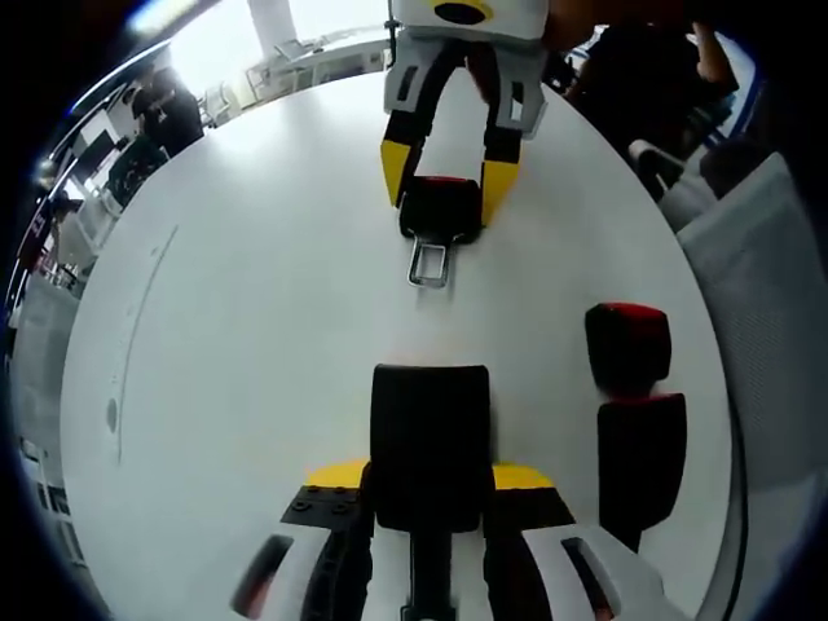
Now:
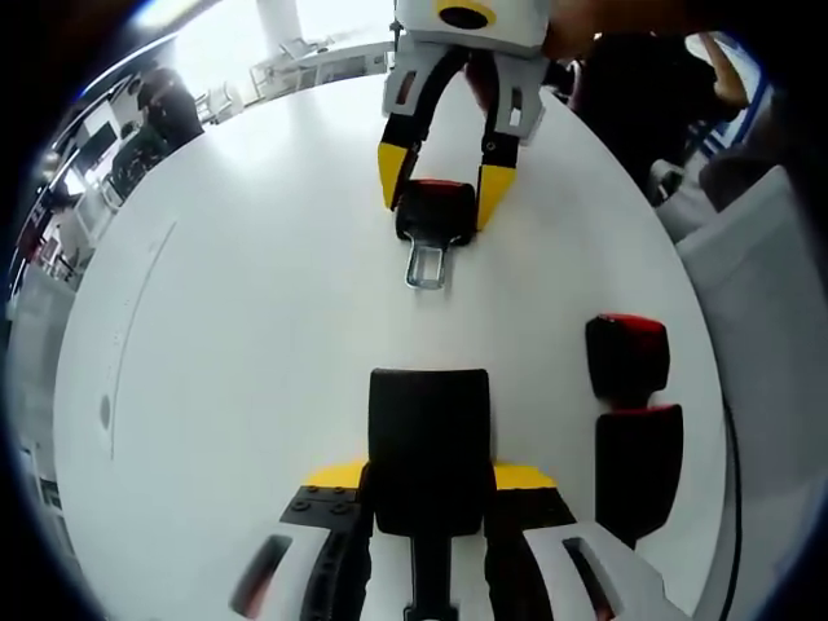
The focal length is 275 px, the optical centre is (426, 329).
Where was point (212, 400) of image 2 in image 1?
[222, 400]
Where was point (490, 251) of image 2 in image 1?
[495, 247]
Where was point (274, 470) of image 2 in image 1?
[284, 467]
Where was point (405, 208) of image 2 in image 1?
[409, 206]
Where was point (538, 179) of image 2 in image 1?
[539, 172]
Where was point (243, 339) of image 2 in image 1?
[251, 340]
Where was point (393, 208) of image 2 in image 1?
[398, 206]
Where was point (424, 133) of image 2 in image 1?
[428, 129]
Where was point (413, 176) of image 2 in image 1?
[417, 173]
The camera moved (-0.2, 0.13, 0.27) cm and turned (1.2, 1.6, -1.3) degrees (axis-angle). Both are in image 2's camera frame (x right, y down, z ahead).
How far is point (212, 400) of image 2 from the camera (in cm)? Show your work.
Same point in image 1: (222, 400)
Lens distortion: too large to triangulate
Depth: about 13.5 cm
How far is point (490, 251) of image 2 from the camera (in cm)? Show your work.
Same point in image 1: (495, 247)
Lens distortion: small
Without the rotation = (495, 247) rotated by (-1.2, -1.6, 1.3) degrees = (488, 255)
Parallax in y = 255 - 251 = 4 px, too small to triangulate
Depth: about 17.3 cm
